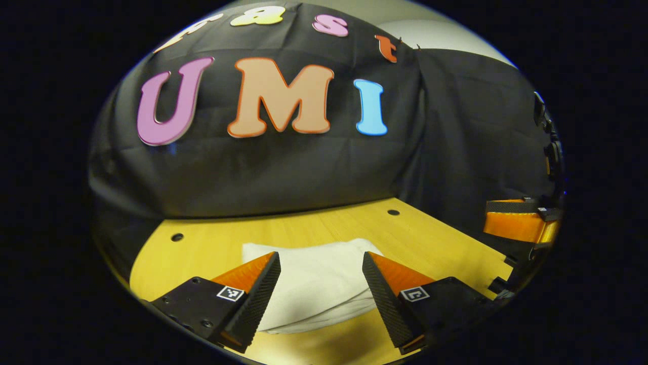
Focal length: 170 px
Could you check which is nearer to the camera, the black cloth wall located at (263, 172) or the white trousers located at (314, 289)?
the white trousers

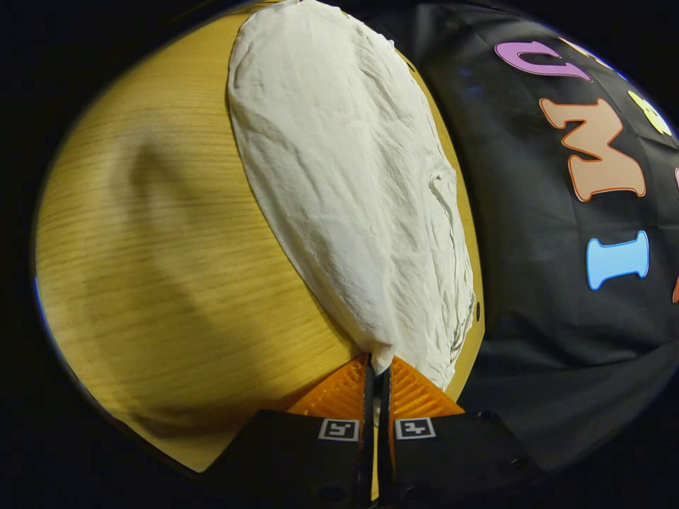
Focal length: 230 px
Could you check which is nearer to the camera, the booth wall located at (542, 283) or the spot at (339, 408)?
the spot at (339, 408)

